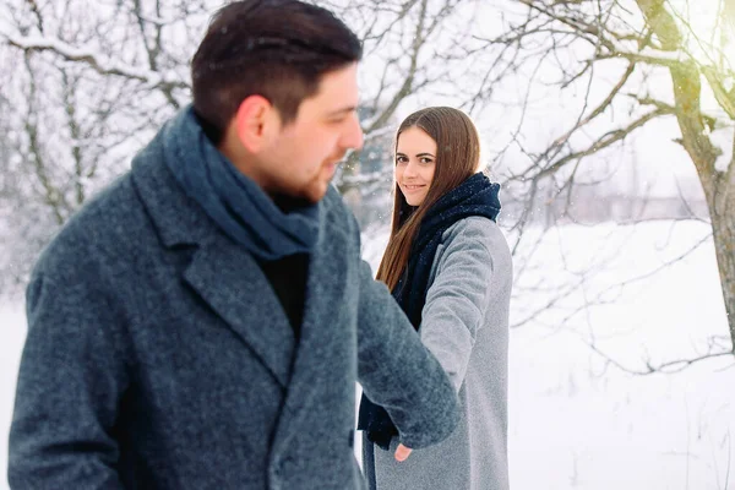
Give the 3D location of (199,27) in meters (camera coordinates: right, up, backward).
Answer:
(-1.57, 2.03, -6.35)

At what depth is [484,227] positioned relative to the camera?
6.59ft

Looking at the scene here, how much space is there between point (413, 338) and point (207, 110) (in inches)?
21.8

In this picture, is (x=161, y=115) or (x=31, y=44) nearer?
(x=31, y=44)

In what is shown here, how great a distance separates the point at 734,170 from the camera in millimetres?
3414

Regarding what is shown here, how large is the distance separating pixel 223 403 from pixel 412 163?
55.6 inches

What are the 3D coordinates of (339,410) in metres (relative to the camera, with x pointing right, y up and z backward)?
(-0.04, -0.26, -1.07)

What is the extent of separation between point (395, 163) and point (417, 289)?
50cm

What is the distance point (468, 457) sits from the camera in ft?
6.48

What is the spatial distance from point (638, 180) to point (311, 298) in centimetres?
686

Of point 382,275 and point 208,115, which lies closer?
point 208,115

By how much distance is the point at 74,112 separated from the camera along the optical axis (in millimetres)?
7102

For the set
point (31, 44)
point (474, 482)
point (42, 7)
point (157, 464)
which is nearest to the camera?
point (157, 464)

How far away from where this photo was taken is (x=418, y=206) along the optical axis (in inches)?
89.0

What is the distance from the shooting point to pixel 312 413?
3.33 feet

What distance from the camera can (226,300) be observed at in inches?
37.3

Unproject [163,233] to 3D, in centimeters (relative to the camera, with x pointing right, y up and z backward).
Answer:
(-28, 2, -94)

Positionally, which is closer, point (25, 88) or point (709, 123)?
point (709, 123)

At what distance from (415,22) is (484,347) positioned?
460 cm

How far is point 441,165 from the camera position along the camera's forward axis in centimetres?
216

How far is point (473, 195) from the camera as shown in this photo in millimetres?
2090

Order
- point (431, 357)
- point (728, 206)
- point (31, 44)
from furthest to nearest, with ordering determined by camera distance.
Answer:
point (31, 44) → point (728, 206) → point (431, 357)

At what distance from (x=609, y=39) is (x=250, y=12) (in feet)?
9.78
